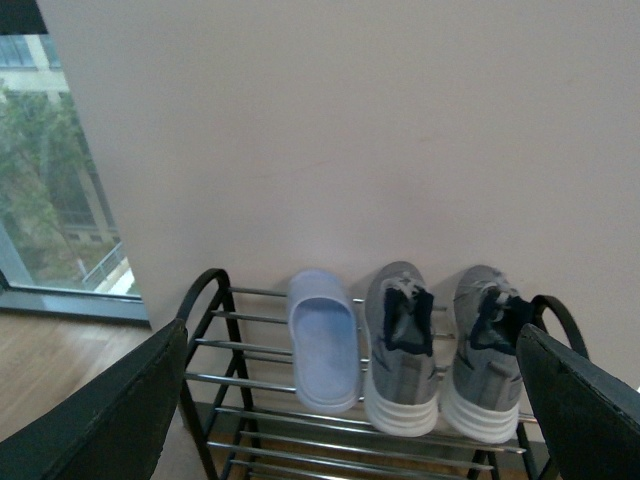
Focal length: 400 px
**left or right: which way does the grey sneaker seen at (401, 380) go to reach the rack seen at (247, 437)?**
left

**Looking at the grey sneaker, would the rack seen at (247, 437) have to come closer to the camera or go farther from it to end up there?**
closer

